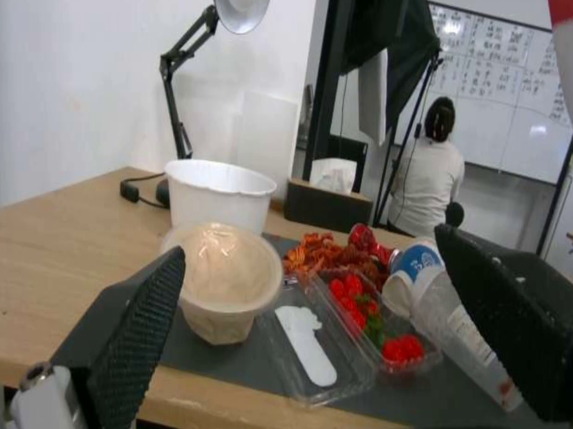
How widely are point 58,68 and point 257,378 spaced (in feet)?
3.030

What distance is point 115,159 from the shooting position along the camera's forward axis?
0.889 metres

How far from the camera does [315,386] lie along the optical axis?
1.034 ft

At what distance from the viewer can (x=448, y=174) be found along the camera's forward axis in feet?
6.598

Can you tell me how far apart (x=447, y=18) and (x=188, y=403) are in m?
2.813

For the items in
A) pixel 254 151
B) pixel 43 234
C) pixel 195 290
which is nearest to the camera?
pixel 195 290

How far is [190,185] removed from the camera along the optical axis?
0.507 meters

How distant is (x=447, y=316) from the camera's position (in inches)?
15.34

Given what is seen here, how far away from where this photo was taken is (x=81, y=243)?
1.527 ft

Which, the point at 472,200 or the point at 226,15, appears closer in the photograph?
the point at 226,15

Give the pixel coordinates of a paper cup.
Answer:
[413,271]

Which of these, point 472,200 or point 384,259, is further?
point 472,200

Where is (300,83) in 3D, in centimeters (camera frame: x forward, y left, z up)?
(83.1, -4.0, 27.1)

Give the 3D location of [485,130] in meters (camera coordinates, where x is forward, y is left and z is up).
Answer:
(2.534, -1.681, 0.533)

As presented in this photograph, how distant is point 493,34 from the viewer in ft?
7.817

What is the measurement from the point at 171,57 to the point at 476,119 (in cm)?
261.0

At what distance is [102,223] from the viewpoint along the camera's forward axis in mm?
540

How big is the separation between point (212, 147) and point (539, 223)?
11.210 ft
